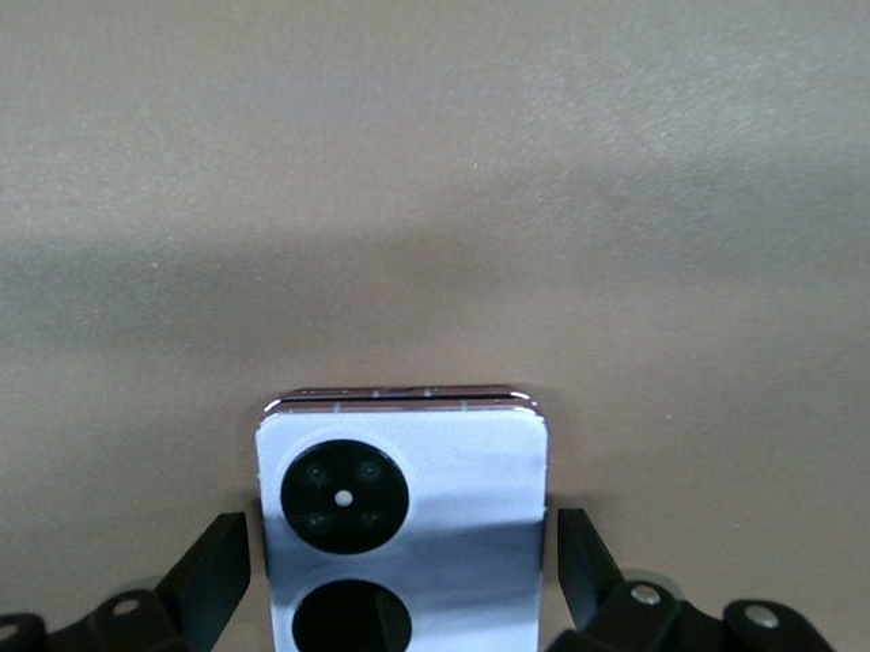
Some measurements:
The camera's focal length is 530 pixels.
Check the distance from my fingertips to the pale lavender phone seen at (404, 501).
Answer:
around 35 mm
